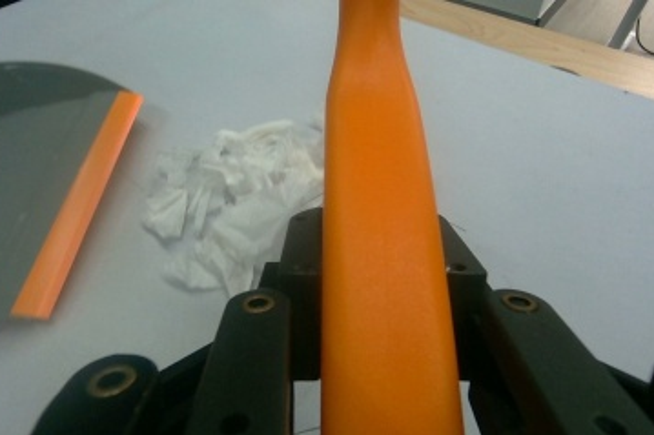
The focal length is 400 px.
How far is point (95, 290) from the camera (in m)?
0.223
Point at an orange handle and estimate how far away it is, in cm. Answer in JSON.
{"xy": [390, 368], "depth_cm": 6.5}
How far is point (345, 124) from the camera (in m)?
0.093
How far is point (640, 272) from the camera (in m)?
0.214
